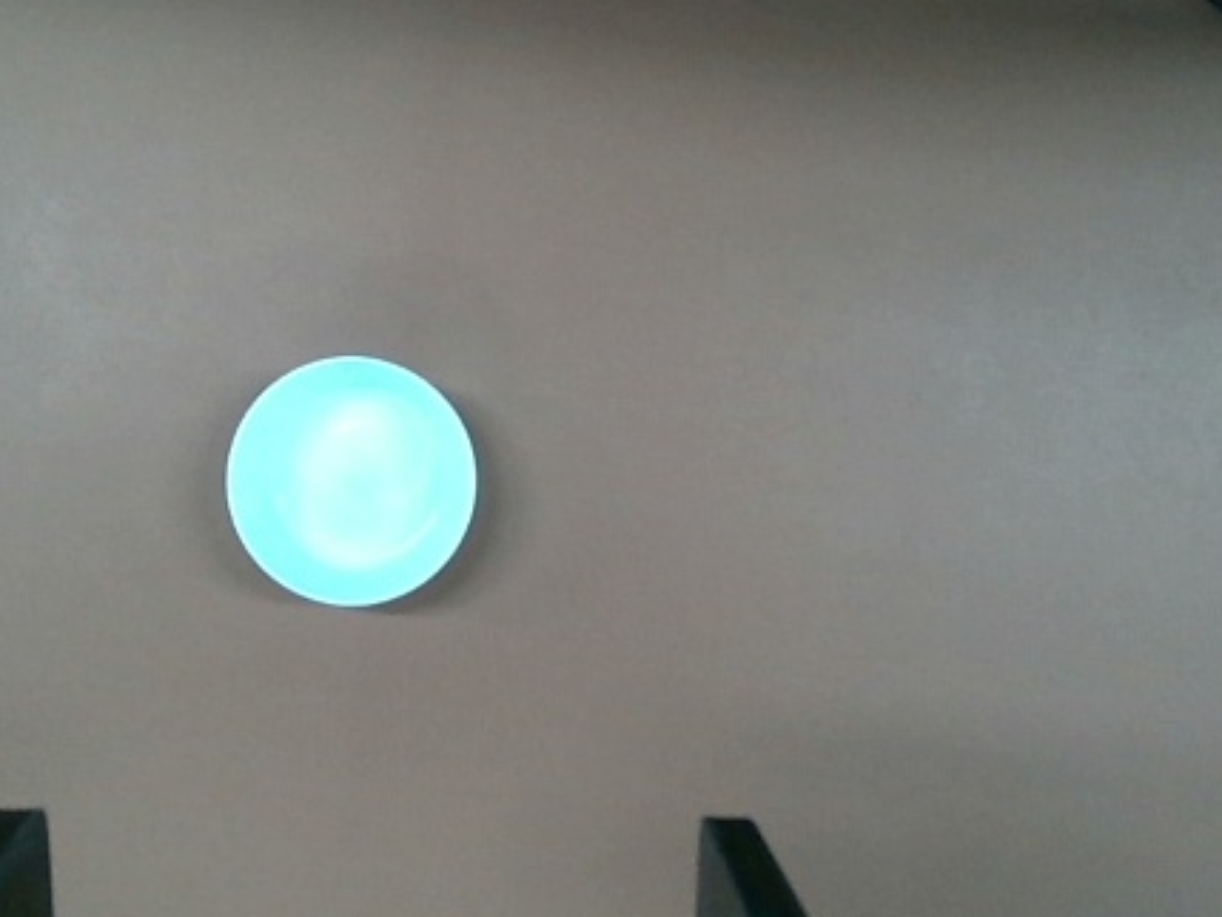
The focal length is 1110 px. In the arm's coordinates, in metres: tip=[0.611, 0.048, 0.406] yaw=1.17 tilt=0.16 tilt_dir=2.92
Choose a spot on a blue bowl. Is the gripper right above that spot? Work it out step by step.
Blue bowl: at (354, 477)
Where the gripper would land: (453, 587)
Error right in the image ≈ -0.050 m
Error up in the image ≈ 0.058 m
Image right, in the arm's axes = (cos(yaw), sin(yaw)) = (cos(1.17), sin(1.17)) = (0.390, 0.921)
Image up, in the arm's axes = (-sin(yaw), cos(yaw)) = (-0.921, 0.390)
Move = error right · image right + error up · image up = -0.050 · (0.390, 0.921) + 0.058 · (-0.921, 0.390) = (-0.073, -0.023) m
Target = tip + move = (0.611, 0.048) + (-0.073, -0.023) = (0.538, 0.025) m
Distance to move = √((-0.073)² + (-0.023)²) = 0.077 m
Lined up (within 0.02 m)? 0.077 ≥ 0.02, so no
